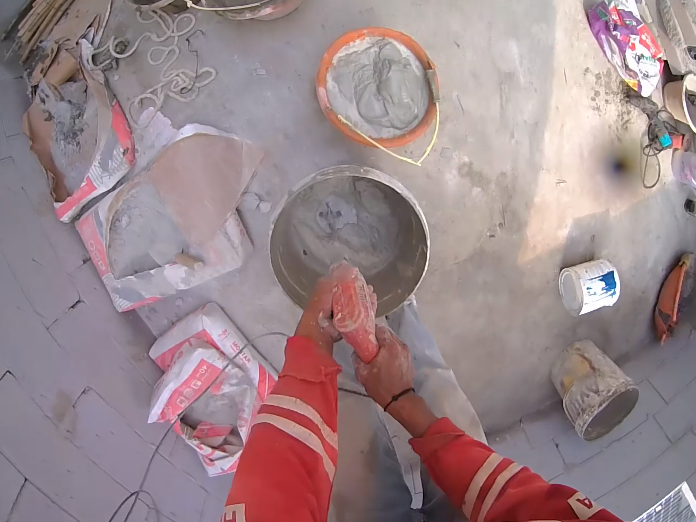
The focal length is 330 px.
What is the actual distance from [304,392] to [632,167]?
4.403 feet

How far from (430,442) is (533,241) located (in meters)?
0.871

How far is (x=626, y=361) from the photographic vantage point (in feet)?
3.574

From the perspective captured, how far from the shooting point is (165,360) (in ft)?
3.292

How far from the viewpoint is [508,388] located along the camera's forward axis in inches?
48.60

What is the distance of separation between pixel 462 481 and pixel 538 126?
3.231 feet

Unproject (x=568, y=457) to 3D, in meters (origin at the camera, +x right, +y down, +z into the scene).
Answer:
(0.976, 0.855, 0.995)

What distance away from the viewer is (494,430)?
1344 mm

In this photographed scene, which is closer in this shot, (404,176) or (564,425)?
(404,176)

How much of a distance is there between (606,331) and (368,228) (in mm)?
1228

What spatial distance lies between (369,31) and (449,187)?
50.9 centimetres

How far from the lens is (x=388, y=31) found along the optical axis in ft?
1.932

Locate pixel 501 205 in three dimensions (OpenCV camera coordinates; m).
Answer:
(0.486, -0.182, 0.946)

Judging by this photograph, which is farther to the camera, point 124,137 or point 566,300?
point 566,300

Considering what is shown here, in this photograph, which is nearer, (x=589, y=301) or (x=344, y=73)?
(x=344, y=73)

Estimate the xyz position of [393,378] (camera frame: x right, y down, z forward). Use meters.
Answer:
(0.066, 0.169, 0.446)

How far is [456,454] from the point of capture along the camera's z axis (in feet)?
1.180

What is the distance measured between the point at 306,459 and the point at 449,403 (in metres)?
0.359

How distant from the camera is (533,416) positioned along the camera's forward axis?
129.7 cm

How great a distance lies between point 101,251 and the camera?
84.6 cm

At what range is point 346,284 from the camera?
1.644ft

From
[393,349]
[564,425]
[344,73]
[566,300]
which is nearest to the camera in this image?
[393,349]

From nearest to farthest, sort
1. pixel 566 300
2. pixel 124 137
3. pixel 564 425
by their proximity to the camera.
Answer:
pixel 124 137 < pixel 566 300 < pixel 564 425
